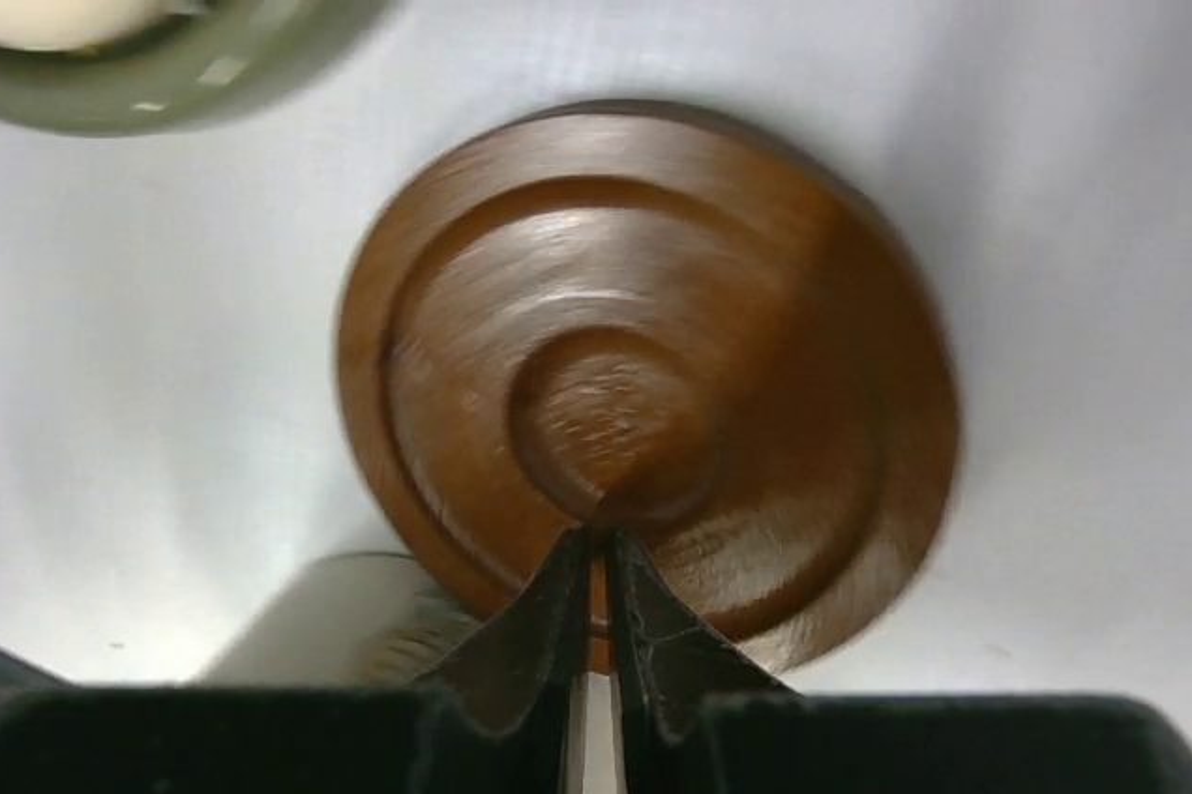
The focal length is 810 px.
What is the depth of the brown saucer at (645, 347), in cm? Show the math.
True span ≈ 10.6 cm
Edges: (341, 317), (958, 430)
Span in the image = √((958 - 341)² + (430 - 317)²) = 627 px
Distance = focal length · true span / span in the image = 810 · 10.6 / 627 = 13.7 cm
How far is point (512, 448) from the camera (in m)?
0.150
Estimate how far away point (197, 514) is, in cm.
19.8
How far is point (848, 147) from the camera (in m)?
0.114
